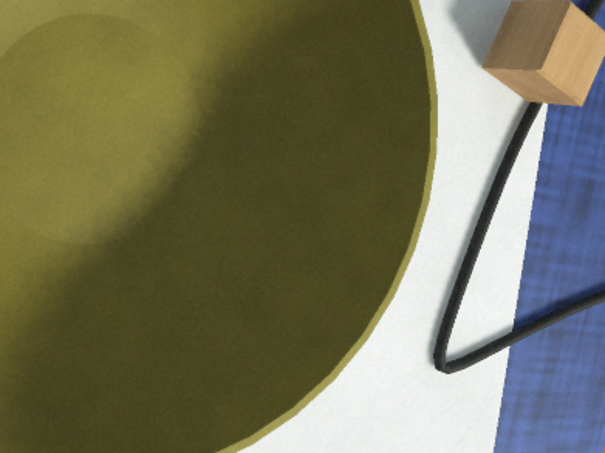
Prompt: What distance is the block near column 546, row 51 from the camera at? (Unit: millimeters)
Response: Approximately 323 mm.

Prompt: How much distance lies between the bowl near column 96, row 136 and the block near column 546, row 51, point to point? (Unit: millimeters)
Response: ~178 mm

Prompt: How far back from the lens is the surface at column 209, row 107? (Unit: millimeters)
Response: Depth: 280 mm.

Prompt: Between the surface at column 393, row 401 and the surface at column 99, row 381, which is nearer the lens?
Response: The surface at column 99, row 381 is nearer.

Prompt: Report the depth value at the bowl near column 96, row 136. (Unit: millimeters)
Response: Its depth is about 262 mm.

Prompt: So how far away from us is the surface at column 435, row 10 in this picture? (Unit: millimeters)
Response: The depth is 330 mm.

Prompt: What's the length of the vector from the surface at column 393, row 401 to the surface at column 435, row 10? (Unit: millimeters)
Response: They're about 166 mm apart.

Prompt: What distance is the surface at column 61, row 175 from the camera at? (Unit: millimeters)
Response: Its depth is about 258 mm.

